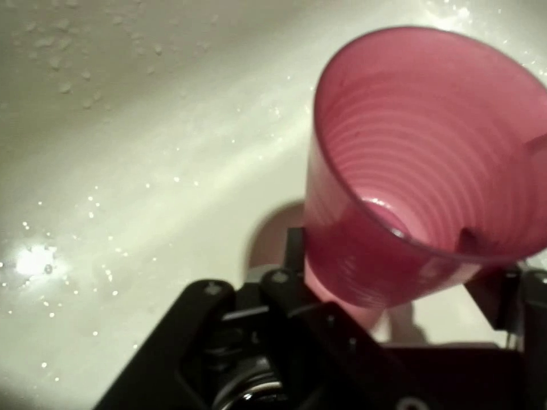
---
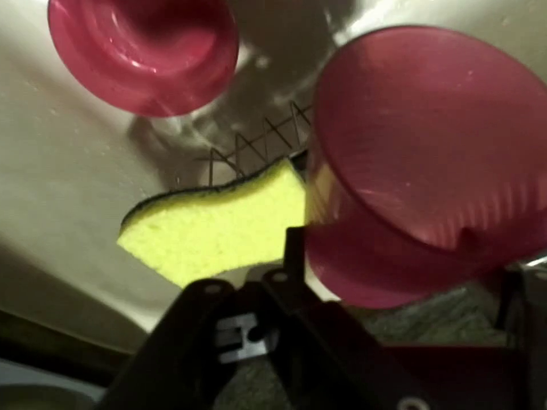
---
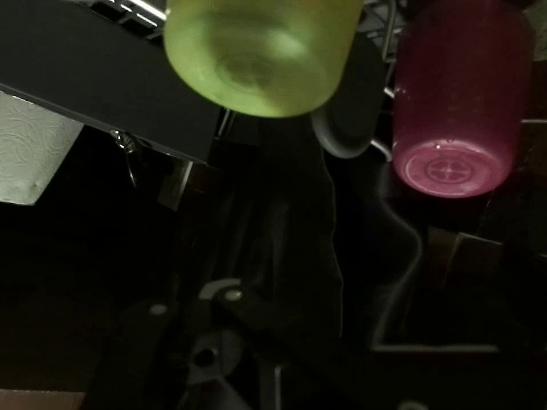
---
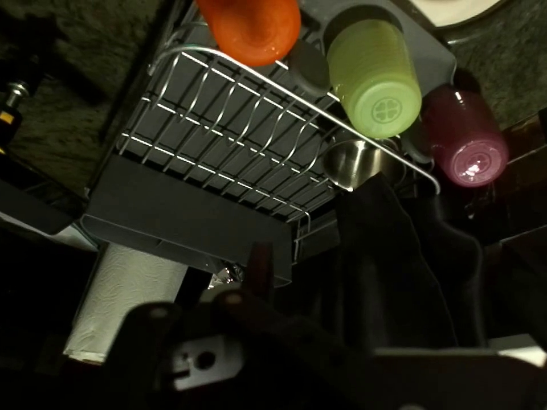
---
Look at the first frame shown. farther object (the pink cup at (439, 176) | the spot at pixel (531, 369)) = pink cup at (439, 176)
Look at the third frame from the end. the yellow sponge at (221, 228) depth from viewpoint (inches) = 10
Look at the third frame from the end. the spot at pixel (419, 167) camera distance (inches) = 6
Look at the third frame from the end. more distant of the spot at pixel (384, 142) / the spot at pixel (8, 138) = spot at pixel (8, 138)
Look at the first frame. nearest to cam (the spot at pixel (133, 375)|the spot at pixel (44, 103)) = spot at pixel (133, 375)
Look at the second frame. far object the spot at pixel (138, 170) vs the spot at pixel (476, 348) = spot at pixel (138, 170)
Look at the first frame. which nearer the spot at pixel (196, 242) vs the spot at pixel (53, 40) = spot at pixel (53, 40)
